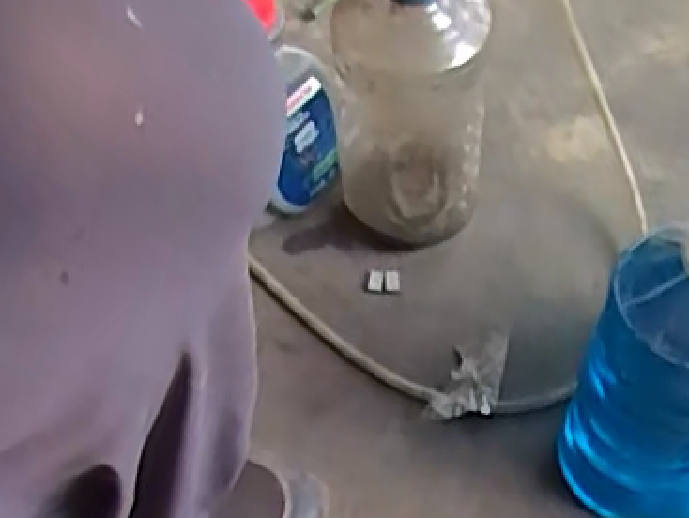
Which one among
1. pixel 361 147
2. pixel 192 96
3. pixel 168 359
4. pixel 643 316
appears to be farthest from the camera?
pixel 361 147

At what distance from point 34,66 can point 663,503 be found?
1.656ft

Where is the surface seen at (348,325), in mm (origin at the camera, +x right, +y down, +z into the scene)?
(3, 49, 786)

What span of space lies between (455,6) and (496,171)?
209mm

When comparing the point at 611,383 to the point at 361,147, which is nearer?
the point at 611,383

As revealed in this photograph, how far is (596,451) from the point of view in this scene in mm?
652

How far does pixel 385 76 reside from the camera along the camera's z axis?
655 mm

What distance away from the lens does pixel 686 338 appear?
1.782 ft

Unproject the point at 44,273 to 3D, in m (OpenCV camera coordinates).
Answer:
(-0.079, 0.004, 0.288)

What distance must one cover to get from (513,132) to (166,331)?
0.521m

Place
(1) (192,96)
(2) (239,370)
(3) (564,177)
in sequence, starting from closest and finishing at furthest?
(1) (192,96) < (2) (239,370) < (3) (564,177)

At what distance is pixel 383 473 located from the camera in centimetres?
70.6

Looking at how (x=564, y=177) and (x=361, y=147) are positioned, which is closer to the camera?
(x=361, y=147)

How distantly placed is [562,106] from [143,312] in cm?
54.5

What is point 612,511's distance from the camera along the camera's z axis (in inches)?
26.34

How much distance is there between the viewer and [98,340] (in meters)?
0.323

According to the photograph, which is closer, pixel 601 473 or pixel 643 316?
pixel 643 316

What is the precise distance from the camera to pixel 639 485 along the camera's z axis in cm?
62.9

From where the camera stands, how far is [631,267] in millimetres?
565

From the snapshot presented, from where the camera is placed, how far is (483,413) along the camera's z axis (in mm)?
726

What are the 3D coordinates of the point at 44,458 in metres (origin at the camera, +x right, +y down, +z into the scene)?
(-0.098, 0.065, 0.358)

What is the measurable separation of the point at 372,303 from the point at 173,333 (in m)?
0.452

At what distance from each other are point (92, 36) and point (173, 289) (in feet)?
0.296
